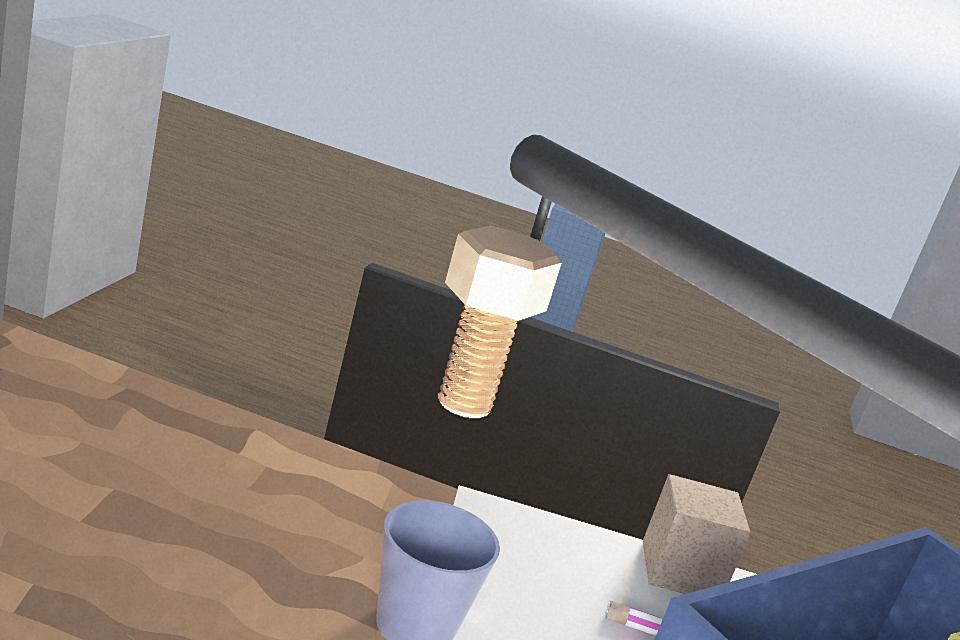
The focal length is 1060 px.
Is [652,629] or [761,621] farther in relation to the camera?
[652,629]

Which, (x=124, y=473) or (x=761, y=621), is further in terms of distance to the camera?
(x=124, y=473)

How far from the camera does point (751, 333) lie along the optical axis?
14.862 feet

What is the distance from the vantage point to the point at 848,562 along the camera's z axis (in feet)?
2.530

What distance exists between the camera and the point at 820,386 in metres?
4.164

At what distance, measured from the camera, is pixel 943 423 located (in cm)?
15.2

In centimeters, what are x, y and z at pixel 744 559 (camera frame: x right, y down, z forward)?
(70.4, 63.8, 282.2)

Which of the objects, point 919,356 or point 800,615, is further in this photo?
point 800,615

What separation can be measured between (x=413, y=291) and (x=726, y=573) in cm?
136.1

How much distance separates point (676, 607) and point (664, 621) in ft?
0.049

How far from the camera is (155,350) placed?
3.020 m

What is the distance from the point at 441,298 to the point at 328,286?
1.691 m

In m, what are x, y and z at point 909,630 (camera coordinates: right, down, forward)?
(0.345, 0.249, 0.851)

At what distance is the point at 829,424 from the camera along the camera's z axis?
3.832m

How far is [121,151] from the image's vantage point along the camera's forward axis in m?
3.118

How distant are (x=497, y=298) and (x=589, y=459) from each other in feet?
6.614

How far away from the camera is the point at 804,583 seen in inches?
29.32
